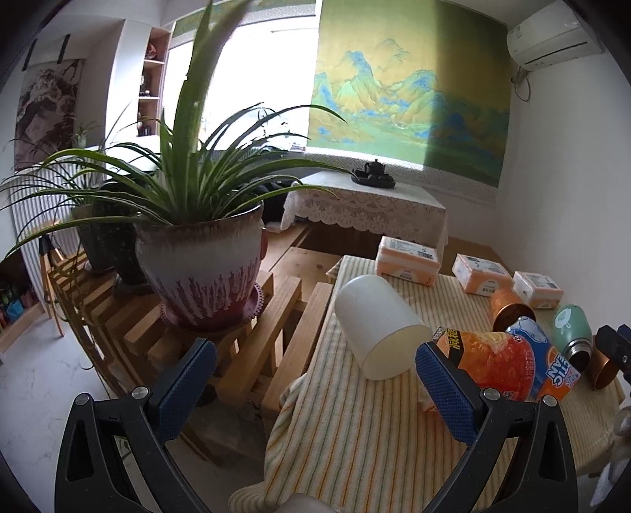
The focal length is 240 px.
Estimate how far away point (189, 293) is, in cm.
21.6
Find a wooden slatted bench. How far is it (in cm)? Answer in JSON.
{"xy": [252, 339], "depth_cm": 28.5}
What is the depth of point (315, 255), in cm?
114.5
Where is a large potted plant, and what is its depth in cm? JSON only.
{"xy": [201, 268], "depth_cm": 20.6}
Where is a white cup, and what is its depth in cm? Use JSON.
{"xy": [379, 328], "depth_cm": 19.8}
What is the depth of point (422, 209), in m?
0.963
